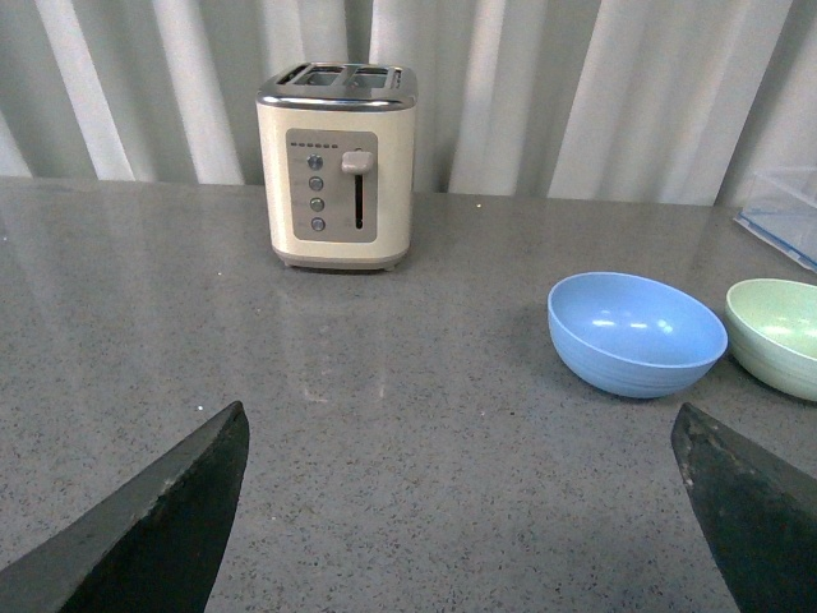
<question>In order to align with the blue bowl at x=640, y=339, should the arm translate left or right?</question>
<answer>right</answer>
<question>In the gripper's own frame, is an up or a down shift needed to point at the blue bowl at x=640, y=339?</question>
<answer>down</answer>
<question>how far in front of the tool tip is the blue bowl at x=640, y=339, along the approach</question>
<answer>29.4 cm</answer>
